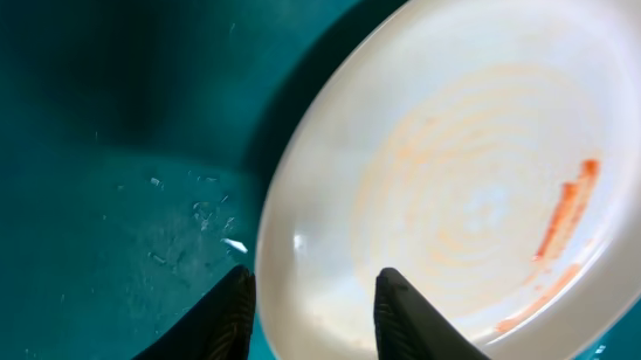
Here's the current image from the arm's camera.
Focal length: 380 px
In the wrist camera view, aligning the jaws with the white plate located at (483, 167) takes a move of six centimetres right and one centimetre up.
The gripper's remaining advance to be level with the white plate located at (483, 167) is five centimetres.
